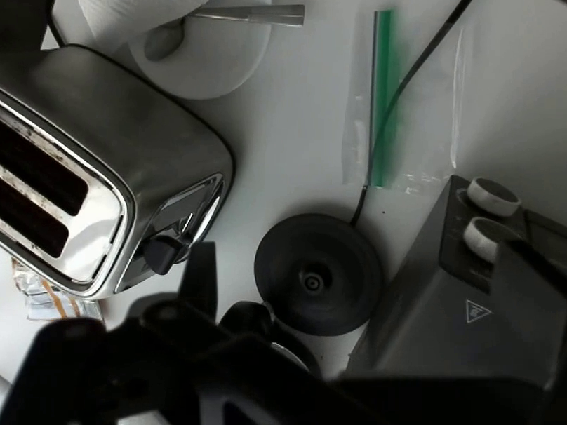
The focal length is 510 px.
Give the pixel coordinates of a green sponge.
no green sponge visible
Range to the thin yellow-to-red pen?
thin yellow-to-red pen not found
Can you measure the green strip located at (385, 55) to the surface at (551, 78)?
143 millimeters
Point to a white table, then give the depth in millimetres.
(295, 139), 537 millimeters
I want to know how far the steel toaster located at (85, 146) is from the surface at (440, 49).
325 millimeters
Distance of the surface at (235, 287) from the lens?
611 millimeters
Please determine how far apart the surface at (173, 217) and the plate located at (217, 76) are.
161 millimeters
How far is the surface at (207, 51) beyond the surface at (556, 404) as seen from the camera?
450 millimeters
